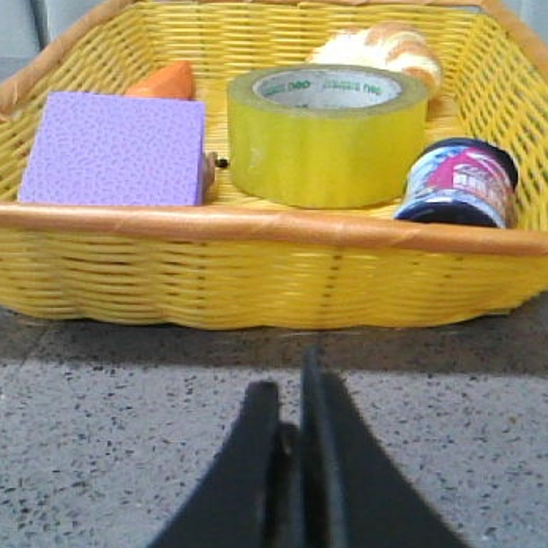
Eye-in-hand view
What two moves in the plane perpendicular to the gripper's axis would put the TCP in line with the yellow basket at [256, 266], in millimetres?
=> It's 13mm left and 34mm down in the gripper's frame.
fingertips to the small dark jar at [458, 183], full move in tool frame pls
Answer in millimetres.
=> Go 64mm right, 20mm down and 191mm forward.
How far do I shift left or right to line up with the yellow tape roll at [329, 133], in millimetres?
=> Around 18mm right.
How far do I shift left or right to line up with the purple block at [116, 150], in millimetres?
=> Around 65mm left.
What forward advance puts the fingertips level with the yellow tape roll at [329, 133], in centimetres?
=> It's 27.9cm.
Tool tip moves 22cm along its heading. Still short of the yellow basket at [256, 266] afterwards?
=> No.
